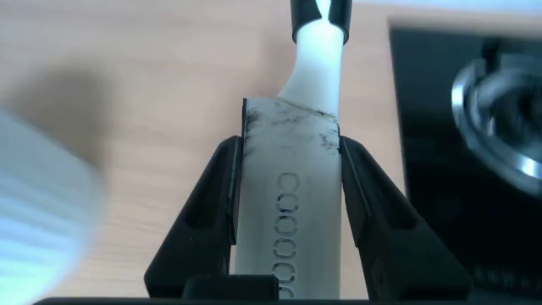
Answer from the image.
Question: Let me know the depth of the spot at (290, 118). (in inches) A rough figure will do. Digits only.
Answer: 5

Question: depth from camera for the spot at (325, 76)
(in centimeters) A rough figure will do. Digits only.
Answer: 14

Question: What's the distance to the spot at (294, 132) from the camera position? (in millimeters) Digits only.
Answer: 125

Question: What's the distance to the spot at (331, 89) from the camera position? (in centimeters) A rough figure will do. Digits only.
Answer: 13

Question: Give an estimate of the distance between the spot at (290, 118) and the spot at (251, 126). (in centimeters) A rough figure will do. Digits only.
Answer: 2

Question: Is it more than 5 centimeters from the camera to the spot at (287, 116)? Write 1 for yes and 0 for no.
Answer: 1

